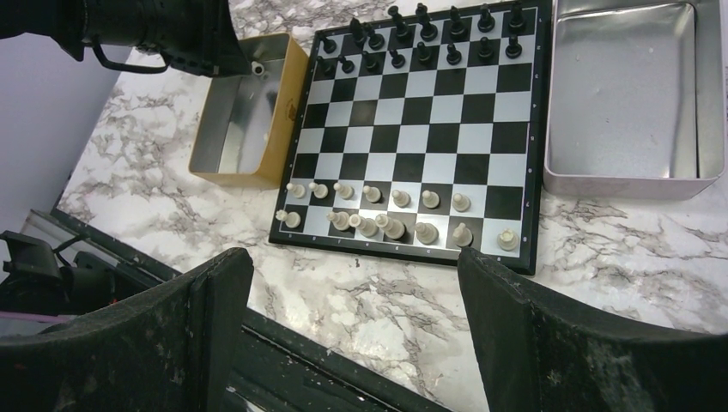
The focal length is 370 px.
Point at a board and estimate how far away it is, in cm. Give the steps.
Pixel: (415, 128)
Endpoints: (298, 110), (543, 138)
Apparent size = √((543 − 298)² + (138 − 110)²) = 247 px
Physical size ≈ 27.8 cm
Depth = focal length × physical size ÷ apparent size = 370 × 27.8 ÷ 247 = 41.6 cm
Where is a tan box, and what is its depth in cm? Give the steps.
Pixel: (251, 103)
Endpoints: (231, 185), (267, 35)
Apparent size = √((267 − 231)² + (185 − 35)²) = 154 px
Physical size ≈ 19.8 cm
Depth = focal length × physical size ÷ apparent size = 370 × 19.8 ÷ 154 = 47.6 cm
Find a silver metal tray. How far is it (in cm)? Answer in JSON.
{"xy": [635, 136], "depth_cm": 32.0}
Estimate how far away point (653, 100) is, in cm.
32.2
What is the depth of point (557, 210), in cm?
33.2
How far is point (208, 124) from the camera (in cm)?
48.6
